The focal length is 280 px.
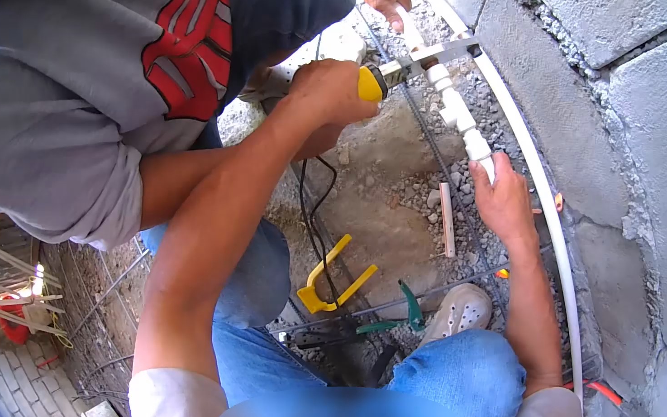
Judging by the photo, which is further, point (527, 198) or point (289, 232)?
point (289, 232)

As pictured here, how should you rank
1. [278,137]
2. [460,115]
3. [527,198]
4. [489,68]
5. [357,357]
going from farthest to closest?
[357,357] → [489,68] → [460,115] → [527,198] → [278,137]

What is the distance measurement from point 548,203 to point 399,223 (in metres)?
0.304

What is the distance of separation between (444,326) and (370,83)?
0.490m

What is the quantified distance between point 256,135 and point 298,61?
371mm

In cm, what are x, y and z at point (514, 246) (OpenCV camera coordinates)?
(22.6, 5.0, 29.5)

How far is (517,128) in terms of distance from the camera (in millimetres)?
392

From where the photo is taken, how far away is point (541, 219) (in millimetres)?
470

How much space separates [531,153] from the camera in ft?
1.266

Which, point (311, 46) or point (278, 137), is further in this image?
point (311, 46)

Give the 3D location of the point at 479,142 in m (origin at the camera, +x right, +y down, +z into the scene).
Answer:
(0.203, -0.095, 0.347)

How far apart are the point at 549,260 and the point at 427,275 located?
0.998 feet

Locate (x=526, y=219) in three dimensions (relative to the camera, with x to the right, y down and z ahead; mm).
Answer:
(245, 15, 296)

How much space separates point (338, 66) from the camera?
0.303 m

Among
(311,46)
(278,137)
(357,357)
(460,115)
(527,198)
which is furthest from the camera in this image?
(357,357)

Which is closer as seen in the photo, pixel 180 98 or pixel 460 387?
pixel 460 387

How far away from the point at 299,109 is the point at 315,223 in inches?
14.50

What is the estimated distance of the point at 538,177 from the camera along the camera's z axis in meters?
0.387

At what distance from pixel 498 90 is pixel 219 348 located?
0.645 metres

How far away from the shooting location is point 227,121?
664 mm

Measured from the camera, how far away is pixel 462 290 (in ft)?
1.686

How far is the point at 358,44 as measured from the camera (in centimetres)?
50.2

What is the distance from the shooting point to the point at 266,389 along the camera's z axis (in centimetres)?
39.2
